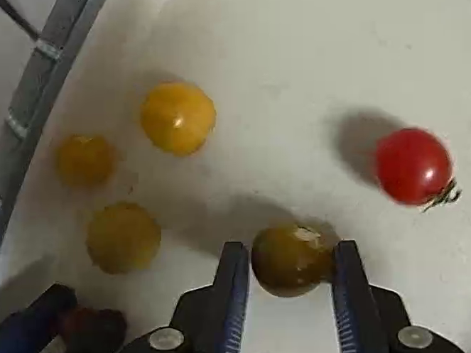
Width-wise, the yellow tomato at pixel (177, 114) comes in at 2.4 cm.
